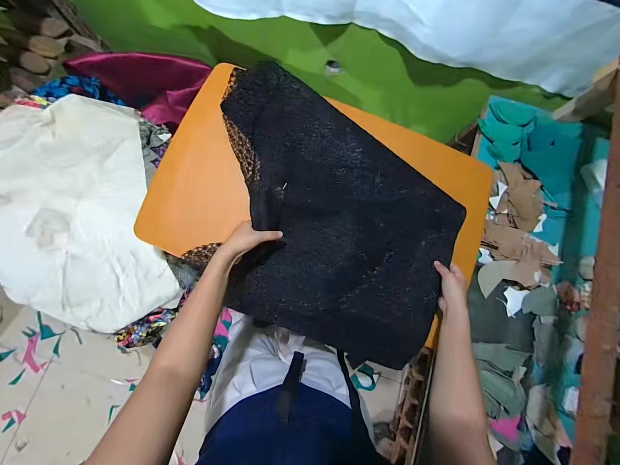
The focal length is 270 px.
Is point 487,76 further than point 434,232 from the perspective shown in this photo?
Yes

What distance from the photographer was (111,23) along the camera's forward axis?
44.28 inches

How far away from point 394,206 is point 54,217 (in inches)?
32.24

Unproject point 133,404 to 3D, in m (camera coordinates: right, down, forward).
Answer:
(-0.188, 0.183, 0.285)

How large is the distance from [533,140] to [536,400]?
0.703 m

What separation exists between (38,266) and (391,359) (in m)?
0.902

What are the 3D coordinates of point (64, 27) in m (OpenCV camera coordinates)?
(-1.071, -0.895, 1.166)

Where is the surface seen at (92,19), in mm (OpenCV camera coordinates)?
(-903, -885, 1109)

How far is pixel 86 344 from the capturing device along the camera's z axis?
124.1cm

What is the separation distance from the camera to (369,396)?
3.962 feet

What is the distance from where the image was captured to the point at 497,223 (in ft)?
2.406

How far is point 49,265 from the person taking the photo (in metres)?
0.680

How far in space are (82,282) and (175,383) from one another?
58.5 centimetres

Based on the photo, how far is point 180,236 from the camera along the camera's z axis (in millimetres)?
685

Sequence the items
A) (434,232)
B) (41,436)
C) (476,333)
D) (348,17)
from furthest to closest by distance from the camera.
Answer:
(41,436), (348,17), (476,333), (434,232)

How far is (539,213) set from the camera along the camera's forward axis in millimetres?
761

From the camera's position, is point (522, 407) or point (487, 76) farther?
point (487, 76)

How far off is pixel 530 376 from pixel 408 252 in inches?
18.50

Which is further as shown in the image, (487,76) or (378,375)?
(378,375)

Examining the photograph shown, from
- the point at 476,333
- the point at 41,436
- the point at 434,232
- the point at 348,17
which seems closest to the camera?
the point at 434,232

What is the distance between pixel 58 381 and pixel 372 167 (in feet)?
5.402

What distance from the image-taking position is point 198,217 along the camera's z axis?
726 millimetres

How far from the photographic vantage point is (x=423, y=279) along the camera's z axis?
0.590 meters
